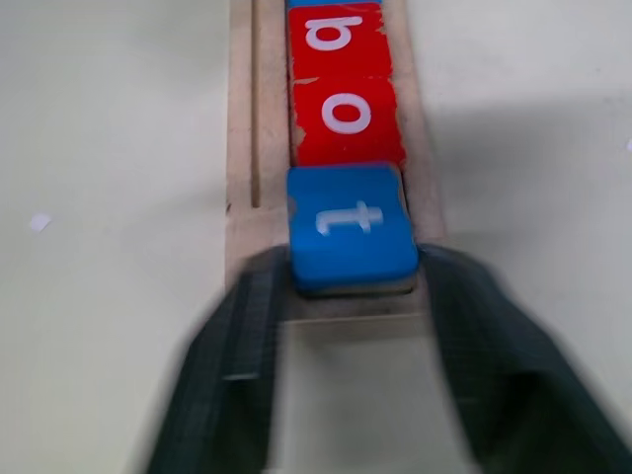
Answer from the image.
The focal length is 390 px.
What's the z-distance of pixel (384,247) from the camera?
About 10.0 cm from the camera.
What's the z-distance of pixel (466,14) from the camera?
About 14.5 cm from the camera.
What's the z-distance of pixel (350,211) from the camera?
About 10.4 cm from the camera.
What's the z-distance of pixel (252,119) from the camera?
About 12.2 cm from the camera.
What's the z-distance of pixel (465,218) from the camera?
About 11.6 cm from the camera.
